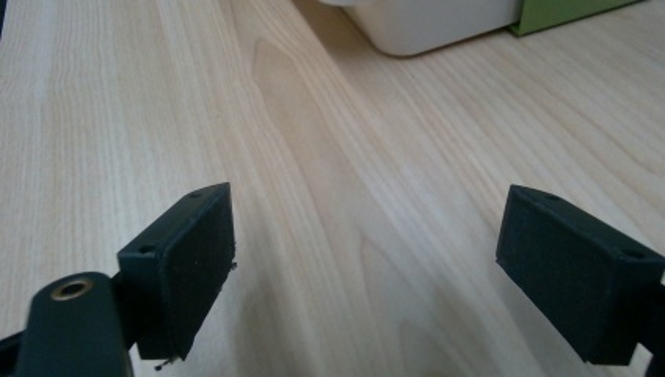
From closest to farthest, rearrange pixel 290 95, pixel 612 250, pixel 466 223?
pixel 612 250
pixel 466 223
pixel 290 95

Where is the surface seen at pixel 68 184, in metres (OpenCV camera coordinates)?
(-0.104, -0.001, 0.134)

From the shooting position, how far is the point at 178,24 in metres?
0.20

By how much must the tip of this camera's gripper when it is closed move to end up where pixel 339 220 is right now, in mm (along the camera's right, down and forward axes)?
(-6, 6, 16)

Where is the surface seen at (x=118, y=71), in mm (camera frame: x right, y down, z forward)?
(-109, -60, 173)

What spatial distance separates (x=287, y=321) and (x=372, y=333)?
27 millimetres

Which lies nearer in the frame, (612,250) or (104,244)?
(612,250)

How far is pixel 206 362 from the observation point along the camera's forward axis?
0.10 meters

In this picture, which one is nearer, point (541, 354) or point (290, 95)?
point (541, 354)

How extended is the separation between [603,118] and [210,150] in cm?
18.4

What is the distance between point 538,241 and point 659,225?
9.5 cm

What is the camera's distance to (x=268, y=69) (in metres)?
0.18

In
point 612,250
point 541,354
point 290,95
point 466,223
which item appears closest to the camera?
point 612,250

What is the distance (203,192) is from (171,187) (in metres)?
0.06

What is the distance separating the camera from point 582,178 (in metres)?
0.14

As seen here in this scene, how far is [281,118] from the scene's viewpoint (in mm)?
157

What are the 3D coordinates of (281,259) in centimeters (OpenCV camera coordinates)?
(-1.8, 2.5, 11.9)

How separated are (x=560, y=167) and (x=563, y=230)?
90mm

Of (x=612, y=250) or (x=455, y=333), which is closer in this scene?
(x=612, y=250)

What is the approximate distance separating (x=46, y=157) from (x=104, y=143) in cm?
2.3

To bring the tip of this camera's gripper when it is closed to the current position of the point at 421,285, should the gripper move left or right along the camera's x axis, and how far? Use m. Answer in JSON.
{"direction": "right", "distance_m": 0.021}

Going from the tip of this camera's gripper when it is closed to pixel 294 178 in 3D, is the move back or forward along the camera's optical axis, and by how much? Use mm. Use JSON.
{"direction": "forward", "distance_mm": 26}

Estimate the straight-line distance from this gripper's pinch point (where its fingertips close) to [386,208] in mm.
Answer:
23

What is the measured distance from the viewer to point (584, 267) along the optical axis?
0.219 feet

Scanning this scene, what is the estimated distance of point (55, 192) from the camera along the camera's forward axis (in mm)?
132

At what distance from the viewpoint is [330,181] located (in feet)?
0.45

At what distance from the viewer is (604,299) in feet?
0.21
